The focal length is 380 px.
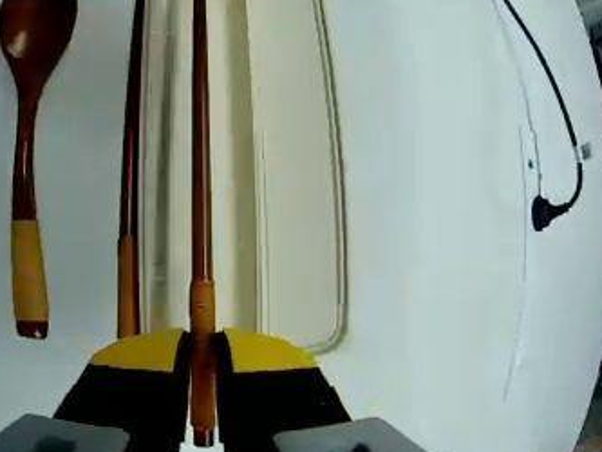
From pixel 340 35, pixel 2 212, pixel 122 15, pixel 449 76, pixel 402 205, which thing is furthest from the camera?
pixel 449 76

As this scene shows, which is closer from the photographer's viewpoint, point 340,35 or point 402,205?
point 340,35

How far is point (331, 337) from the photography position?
223 mm

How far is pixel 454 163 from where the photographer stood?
0.287m

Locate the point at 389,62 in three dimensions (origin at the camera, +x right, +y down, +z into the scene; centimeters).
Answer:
(6.8, -11.2, 25.3)

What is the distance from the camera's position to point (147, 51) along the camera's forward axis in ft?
0.520

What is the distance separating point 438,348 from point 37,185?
29.1 centimetres

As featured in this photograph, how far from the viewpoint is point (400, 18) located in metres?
0.264

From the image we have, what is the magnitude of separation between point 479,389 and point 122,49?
40.4 cm

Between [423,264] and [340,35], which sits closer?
[340,35]

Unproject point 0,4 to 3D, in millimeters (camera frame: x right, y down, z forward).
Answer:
(-146, -108, 122)

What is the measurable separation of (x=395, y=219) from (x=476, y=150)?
0.400ft

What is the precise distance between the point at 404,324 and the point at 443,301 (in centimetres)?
4.6

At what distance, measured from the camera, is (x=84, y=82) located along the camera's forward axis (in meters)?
0.150

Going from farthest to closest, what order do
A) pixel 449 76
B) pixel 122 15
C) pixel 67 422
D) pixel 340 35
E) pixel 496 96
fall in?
pixel 496 96
pixel 449 76
pixel 340 35
pixel 122 15
pixel 67 422

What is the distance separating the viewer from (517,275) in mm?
350

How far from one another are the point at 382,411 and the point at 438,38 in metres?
0.295

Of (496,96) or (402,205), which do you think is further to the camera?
(496,96)

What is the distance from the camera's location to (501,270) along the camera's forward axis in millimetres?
329

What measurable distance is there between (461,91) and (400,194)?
0.128 metres

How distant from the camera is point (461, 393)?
30.6 cm

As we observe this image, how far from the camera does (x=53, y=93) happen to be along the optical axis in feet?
0.467

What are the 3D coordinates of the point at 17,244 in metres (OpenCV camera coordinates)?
(-0.118, 0.013, 0.130)
